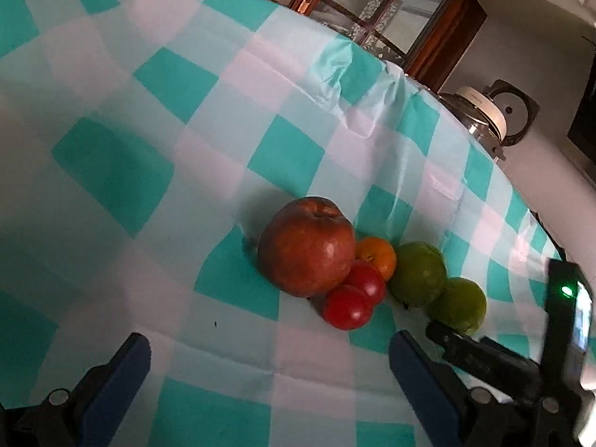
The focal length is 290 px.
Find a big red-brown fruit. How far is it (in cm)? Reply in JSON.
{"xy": [307, 247], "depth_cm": 17.3}
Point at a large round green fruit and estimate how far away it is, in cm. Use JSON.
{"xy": [419, 278], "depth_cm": 23.1}
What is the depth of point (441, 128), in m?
0.251
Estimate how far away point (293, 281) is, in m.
0.183
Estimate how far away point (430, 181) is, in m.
0.263
